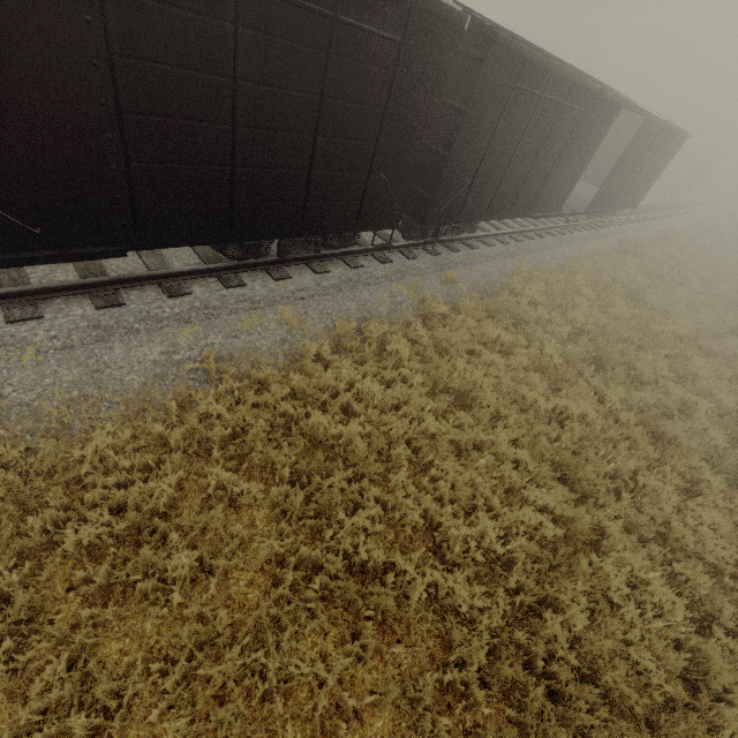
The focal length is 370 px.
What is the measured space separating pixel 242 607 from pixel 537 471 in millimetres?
4864

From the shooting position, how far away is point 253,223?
6039 mm

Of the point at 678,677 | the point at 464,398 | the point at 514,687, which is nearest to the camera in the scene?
the point at 514,687

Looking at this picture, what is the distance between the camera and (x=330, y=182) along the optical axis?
6.49 metres

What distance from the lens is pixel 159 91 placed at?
4.21m

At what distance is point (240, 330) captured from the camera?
649 centimetres

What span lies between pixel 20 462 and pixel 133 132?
13.3 feet

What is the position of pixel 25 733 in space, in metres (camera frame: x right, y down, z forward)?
(-2.83, 3.01, 3.05)

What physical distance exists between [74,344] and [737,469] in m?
12.4

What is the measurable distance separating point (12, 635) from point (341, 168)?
7210 millimetres

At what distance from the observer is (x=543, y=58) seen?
7.84 m

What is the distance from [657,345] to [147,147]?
13463mm

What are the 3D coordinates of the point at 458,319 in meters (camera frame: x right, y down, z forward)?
(2.24, -1.23, 9.25)

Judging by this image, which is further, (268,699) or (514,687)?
(514,687)

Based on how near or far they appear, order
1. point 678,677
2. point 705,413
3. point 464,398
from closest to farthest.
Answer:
point 678,677
point 464,398
point 705,413

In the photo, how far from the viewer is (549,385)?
8414 mm

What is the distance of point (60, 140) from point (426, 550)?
650cm

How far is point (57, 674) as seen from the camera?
3080 mm

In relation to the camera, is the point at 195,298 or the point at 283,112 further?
the point at 195,298

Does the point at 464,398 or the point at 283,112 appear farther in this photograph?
the point at 464,398

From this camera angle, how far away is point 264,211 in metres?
6.04

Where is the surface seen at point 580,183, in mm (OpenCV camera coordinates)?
(11836, -10353, 20641)

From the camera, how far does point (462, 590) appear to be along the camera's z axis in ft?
13.5
